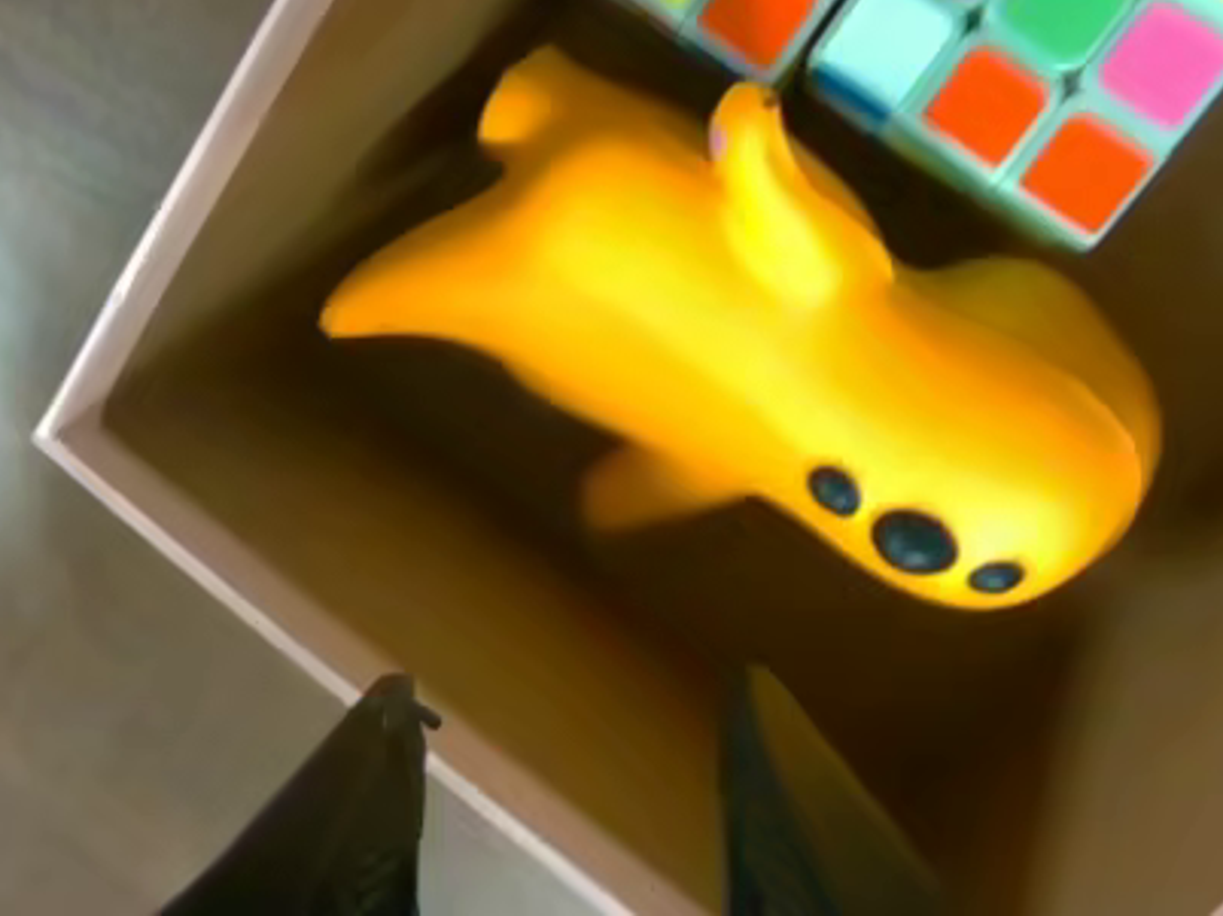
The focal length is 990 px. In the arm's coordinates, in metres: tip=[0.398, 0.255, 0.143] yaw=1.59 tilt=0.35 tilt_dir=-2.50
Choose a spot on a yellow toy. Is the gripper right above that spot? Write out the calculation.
Yellow toy: at (920, 403)
Where the gripper would land: (656, 464)
Gap right in the picture ≈ 0.045 m
Gap up in the picture ≈ 0.019 m
Picture right, in the arm's axes = (cos(yaw), sin(yaw)) = (cos(1.59), sin(1.59)) = (-0.019, 1.000)
Picture up, in the arm's axes = (-sin(yaw), cos(yaw)) = (-1.000, -0.019)
Move = gap right × picture right + gap up × picture up = 0.045 × (-0.019, 1.000) + 0.019 × (-1.000, -0.019) = (-0.020, 0.045) m
New position = tip + move = (0.398, 0.255) + (-0.020, 0.045) = (0.378, 0.300) m
Length of the move = √((-0.020)² + 0.045²) = 0.049 m
Lined up (within 0.02 m)? 0.049 ≥ 0.02, so no
